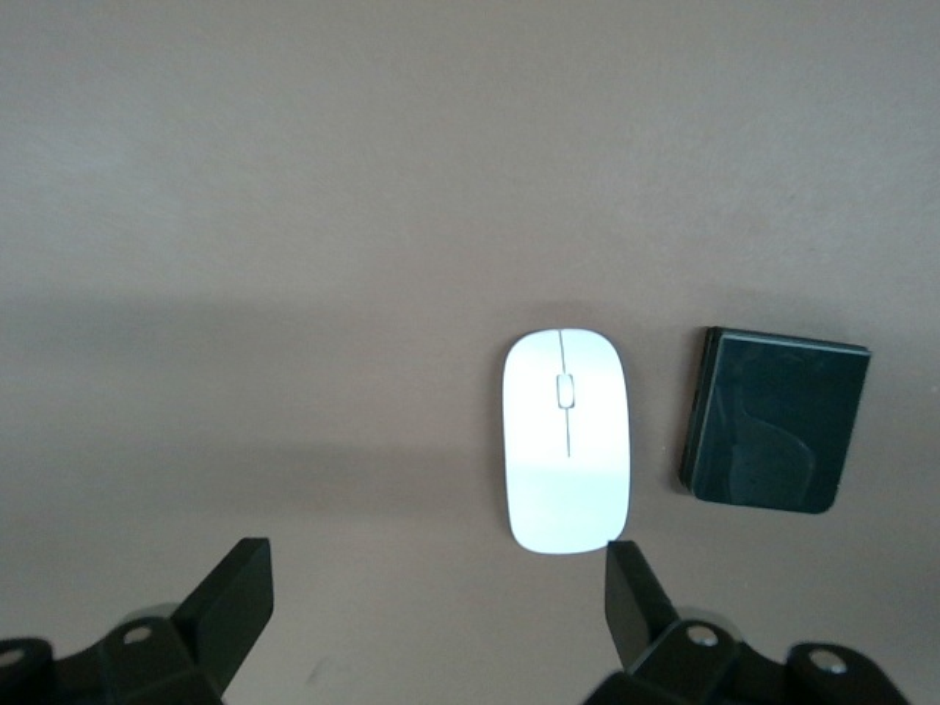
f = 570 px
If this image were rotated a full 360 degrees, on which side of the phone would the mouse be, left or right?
Left
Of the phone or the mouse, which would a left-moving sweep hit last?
The mouse
